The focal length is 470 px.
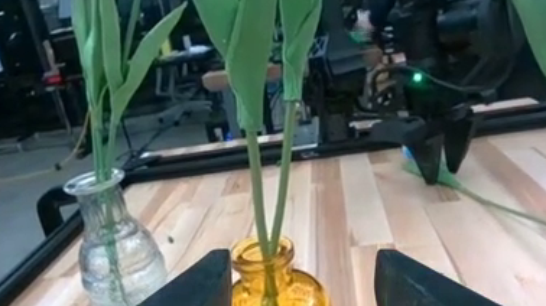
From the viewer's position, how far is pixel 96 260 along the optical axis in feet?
1.291

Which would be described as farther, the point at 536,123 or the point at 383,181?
the point at 536,123

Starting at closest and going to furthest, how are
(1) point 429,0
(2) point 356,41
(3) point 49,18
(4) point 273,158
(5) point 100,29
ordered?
1. (5) point 100,29
2. (1) point 429,0
3. (2) point 356,41
4. (4) point 273,158
5. (3) point 49,18

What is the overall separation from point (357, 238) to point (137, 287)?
22.8 cm

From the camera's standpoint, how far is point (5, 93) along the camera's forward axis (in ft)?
15.933

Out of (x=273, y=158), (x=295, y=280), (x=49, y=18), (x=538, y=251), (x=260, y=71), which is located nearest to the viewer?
(x=260, y=71)

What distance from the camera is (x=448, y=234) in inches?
18.35

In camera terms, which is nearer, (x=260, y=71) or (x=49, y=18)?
(x=260, y=71)

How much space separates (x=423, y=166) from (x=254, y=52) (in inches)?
17.77

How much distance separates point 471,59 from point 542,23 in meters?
0.449

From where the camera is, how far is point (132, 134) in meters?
4.512

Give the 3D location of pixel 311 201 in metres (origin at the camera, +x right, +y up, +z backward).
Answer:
(0.048, -0.063, -0.601)

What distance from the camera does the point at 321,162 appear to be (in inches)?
28.99

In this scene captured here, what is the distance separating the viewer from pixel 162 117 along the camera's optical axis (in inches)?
184.06

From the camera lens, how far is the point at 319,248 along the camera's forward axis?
48.3 cm

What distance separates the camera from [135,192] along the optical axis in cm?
75.2

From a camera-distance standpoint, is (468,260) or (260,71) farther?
(468,260)

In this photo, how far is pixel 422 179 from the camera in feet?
1.995

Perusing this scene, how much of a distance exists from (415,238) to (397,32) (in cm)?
23.7

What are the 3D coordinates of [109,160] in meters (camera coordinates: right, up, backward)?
(-0.138, -0.007, -0.389)

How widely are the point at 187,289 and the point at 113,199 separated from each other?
334mm

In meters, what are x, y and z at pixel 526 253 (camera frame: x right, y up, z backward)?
(0.225, -0.090, -0.414)

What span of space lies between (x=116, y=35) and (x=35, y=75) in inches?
203.08
